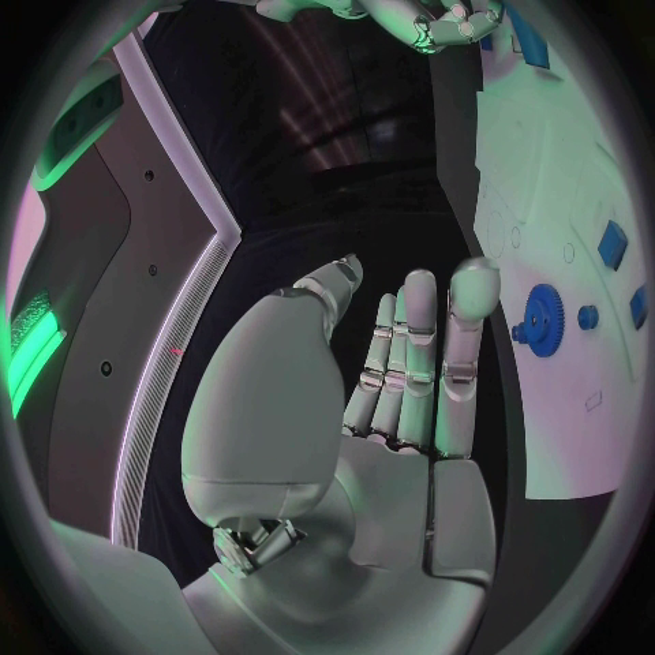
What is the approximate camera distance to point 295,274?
3.336 ft

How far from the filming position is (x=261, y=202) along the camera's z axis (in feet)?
4.965

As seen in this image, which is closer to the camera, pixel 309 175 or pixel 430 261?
pixel 430 261

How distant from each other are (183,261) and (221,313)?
56.9 centimetres

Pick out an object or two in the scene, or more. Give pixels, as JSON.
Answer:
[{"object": "small blue peg", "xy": [588, 318]}, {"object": "blue block", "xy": [612, 244]}, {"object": "palm", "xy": [396, 411]}]

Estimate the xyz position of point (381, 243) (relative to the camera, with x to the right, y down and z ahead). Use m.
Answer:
(0.263, -0.345, 0.886)

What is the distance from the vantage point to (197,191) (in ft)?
4.033

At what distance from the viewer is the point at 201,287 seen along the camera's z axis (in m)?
1.286

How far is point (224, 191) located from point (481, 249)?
2.038 meters

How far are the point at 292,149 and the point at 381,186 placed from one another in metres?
0.690

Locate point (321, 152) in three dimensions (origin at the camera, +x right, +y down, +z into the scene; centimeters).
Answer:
(-6.0, -100.5, 109.5)

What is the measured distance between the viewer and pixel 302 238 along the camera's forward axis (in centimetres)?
119.7

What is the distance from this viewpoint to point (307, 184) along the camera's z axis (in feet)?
4.292

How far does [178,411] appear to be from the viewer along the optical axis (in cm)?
85.5

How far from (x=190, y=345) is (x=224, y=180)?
1256 millimetres

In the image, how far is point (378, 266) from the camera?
819 mm

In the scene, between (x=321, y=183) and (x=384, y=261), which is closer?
(x=384, y=261)
